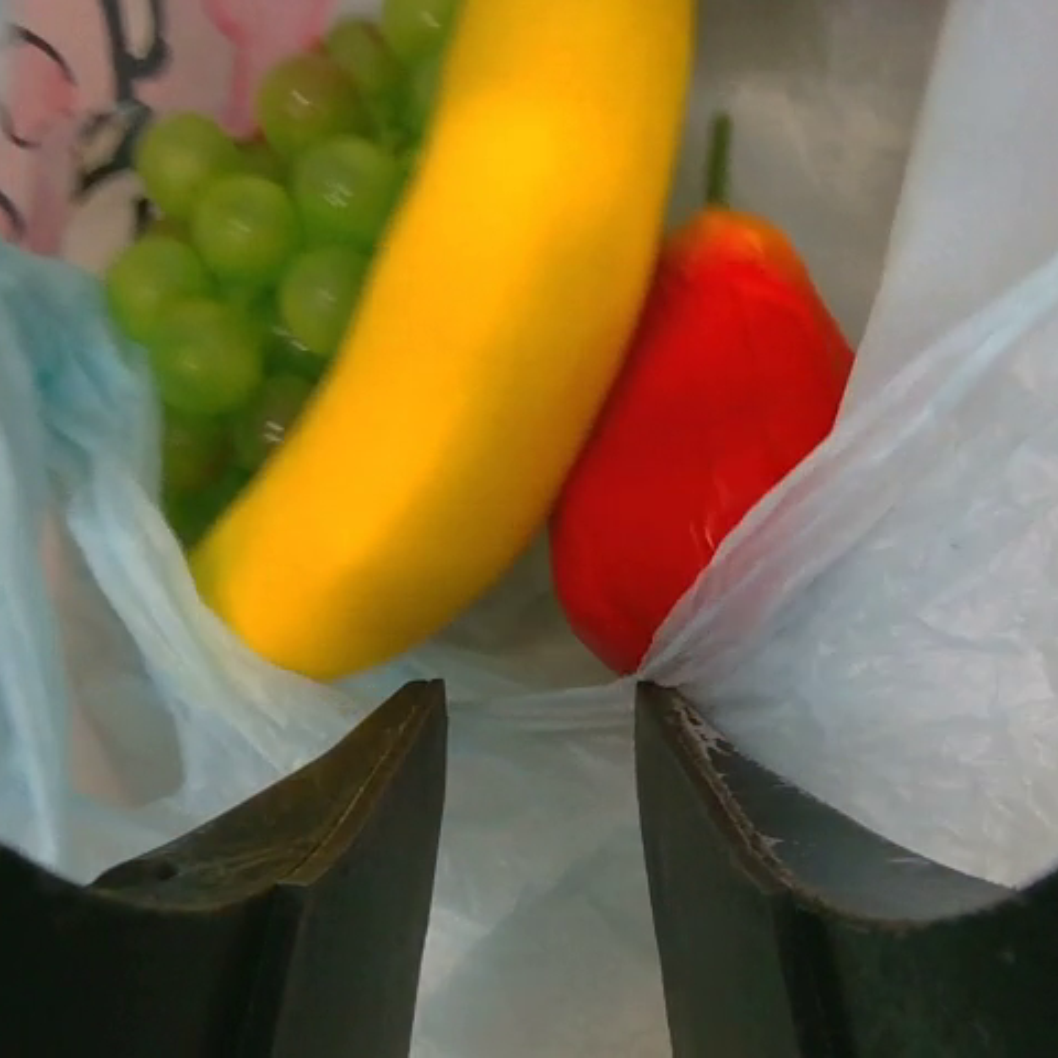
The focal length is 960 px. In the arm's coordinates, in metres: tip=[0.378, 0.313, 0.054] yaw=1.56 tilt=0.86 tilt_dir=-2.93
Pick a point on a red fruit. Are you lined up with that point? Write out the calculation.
Red fruit: at (721, 406)
Spot straight below the gripper: (546, 705)
Error right in the picture ≈ 0.030 m
Error up in the picture ≈ 0.044 m
Picture right, in the arm's axes = (cos(yaw), sin(yaw)) = (cos(1.56), sin(1.56)) = (0.011, 1.000)
Picture up, in the arm's axes = (-sin(yaw), cos(yaw)) = (-1.000, 0.011)
Move = error right × picture right + error up × picture up = 0.030 × (0.011, 1.000) + 0.044 × (-1.000, 0.011) = (-0.044, 0.030) m
Goal = tip + move = (0.378, 0.313) + (-0.044, 0.030) = (0.334, 0.343) m
Length of the move = √((-0.044)² + 0.030²) = 0.053 m
Lined up (within 0.02 m)? 0.053 ≥ 0.02, so no
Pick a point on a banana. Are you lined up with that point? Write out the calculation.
Banana: at (364, 578)
Spot straight below the gripper: (546, 705)
Error right in the picture ≈ -0.016 m
Error up in the picture ≈ 0.021 m
Picture right, in the arm's axes = (cos(yaw), sin(yaw)) = (cos(1.56), sin(1.56)) = (0.011, 1.000)
Picture up, in the arm's axes = (-sin(yaw), cos(yaw)) = (-1.000, 0.011)
Move = error right × picture right + error up × picture up = -0.016 × (0.011, 1.000) + 0.021 × (-1.000, 0.011) = (-0.021, -0.016) m
Goal = tip + move = (0.378, 0.313) + (-0.021, -0.016) = (0.357, 0.297) m
Length of the move = √((-0.021)² + (-0.016)²) = 0.026 m
Lined up (within 0.02 m)? 0.026 ≥ 0.02, so no
